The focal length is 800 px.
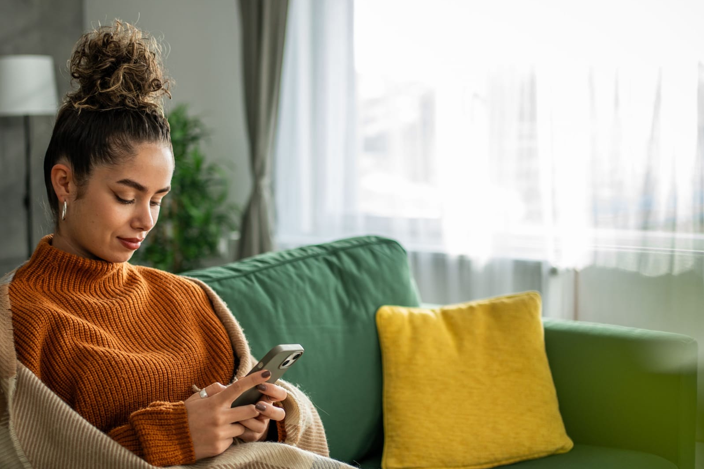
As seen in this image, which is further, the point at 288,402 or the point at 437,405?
the point at 437,405

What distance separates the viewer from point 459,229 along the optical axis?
3162 millimetres

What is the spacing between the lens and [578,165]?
2.88 metres

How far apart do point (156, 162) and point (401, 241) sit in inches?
79.5

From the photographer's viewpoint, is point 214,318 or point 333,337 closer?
point 214,318

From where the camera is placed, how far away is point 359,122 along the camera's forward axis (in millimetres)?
3406

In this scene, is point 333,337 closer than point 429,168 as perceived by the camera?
Yes

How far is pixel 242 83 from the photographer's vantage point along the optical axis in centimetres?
380

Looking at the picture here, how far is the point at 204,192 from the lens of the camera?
143 inches

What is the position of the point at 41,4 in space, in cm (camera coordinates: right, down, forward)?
(-166, -123, 428)

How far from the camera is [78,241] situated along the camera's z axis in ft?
4.47

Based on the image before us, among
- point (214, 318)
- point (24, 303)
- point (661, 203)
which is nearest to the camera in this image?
point (24, 303)

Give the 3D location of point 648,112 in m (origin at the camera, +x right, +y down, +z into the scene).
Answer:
(1.01, -0.42, 2.72)

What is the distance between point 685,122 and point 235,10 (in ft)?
7.14

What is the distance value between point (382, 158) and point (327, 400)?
1.67m

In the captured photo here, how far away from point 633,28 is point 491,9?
1.77 feet

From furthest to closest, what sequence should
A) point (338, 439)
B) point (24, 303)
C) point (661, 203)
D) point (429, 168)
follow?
point (429, 168)
point (661, 203)
point (338, 439)
point (24, 303)

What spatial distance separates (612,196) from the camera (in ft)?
9.29

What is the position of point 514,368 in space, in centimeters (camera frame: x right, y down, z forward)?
(41, 34, 201)

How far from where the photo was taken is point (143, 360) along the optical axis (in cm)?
134

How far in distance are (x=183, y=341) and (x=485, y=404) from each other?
0.85 metres

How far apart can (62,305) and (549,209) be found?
203cm

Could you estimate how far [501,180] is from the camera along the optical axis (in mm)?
3051
